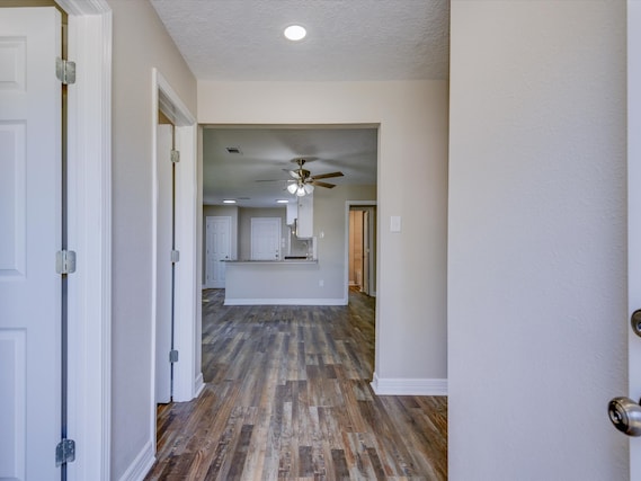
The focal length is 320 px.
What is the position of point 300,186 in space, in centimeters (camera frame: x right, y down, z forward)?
(-32, -82, 486)

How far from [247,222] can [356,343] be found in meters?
6.54

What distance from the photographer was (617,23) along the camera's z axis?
0.66 m

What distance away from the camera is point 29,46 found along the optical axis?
118 centimetres

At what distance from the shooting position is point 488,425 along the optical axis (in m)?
1.03

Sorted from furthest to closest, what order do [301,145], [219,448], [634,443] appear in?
[301,145] > [219,448] > [634,443]

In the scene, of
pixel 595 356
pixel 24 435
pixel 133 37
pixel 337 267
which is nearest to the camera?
pixel 595 356

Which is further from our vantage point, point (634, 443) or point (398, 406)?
point (398, 406)

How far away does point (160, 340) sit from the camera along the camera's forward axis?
2.23m

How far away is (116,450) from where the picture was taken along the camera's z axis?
54.0 inches

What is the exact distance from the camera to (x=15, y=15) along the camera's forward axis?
118 cm

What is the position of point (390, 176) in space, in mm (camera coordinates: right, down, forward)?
(558, -518, 2618)

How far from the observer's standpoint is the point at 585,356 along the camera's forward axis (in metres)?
0.72

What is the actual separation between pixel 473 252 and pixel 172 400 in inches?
92.5

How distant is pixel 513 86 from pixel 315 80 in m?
1.91

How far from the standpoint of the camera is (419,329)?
104 inches

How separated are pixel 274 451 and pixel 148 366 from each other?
2.80 feet

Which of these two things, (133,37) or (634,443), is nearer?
(634,443)

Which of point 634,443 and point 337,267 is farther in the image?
point 337,267

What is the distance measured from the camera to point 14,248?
3.83ft

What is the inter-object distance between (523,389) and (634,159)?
0.64 metres

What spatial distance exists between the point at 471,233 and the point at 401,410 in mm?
1728

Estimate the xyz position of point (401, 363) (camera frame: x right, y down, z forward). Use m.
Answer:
(0.65, 0.99, 2.63)
